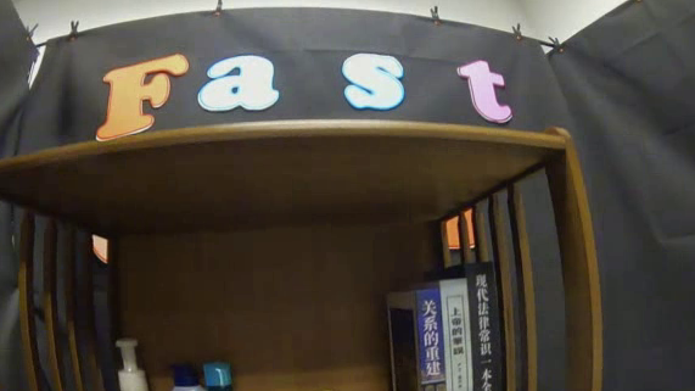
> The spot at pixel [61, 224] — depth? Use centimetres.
46.6cm
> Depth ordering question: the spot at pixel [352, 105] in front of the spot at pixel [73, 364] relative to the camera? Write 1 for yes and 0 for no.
0
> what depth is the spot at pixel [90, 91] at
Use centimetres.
121.7cm
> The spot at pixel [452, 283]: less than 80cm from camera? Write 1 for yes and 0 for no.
1
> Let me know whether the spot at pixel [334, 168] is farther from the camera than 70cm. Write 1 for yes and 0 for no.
0
